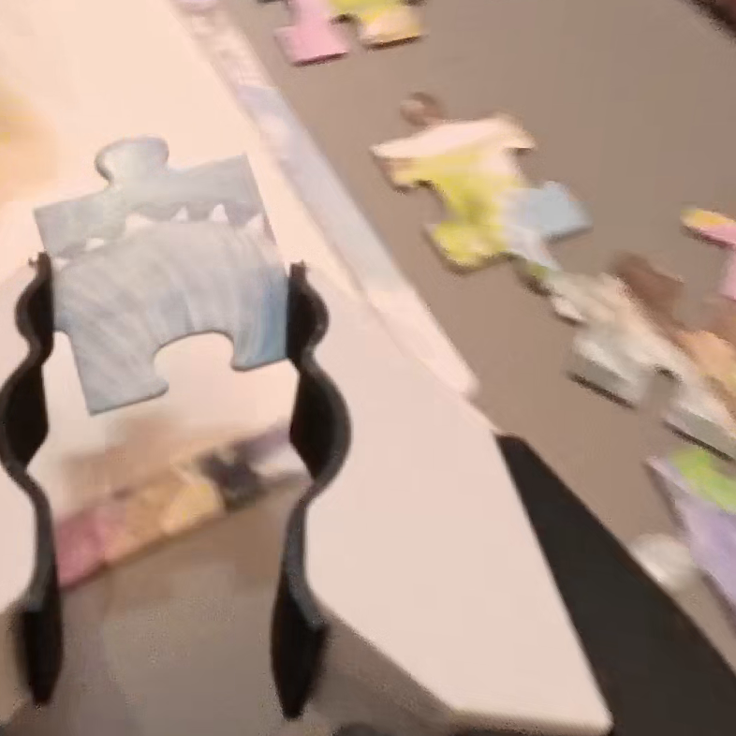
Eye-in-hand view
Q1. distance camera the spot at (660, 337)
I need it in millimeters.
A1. Estimated at 232mm.

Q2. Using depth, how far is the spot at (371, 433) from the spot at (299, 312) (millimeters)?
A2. Straight line: 38mm.

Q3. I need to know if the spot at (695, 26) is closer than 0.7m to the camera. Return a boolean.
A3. true

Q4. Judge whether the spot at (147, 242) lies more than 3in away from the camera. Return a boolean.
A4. true

